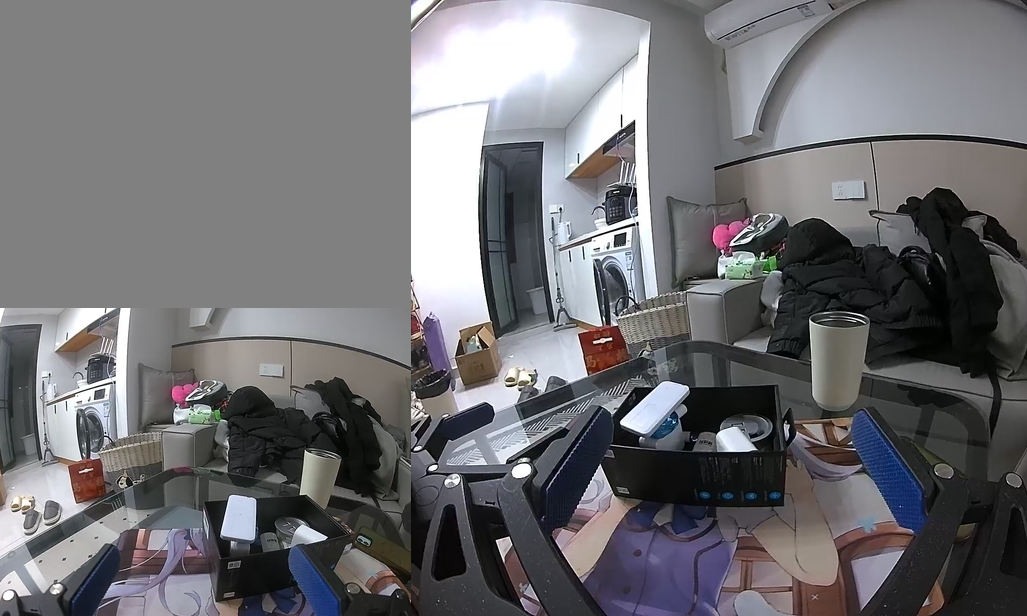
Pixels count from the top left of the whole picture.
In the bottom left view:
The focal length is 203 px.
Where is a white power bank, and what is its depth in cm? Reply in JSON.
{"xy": [238, 518], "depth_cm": 24.6}
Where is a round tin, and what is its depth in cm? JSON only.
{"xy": [288, 526], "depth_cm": 28.8}
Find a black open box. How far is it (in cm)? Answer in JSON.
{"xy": [258, 574], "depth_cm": 19.7}
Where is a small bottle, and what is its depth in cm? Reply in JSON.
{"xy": [270, 542], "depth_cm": 26.8}
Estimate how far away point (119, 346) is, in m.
1.13
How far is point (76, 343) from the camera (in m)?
1.78
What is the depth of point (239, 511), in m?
0.26
